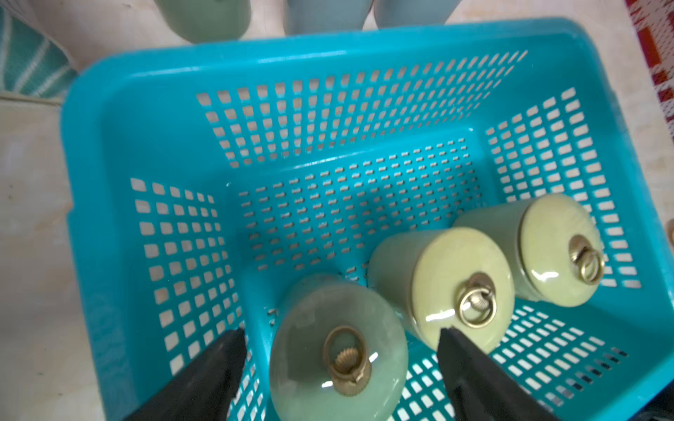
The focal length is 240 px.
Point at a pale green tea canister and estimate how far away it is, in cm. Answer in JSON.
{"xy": [338, 363], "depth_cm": 12.1}
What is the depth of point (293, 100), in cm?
16.3
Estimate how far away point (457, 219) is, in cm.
25.9
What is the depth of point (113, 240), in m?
0.10
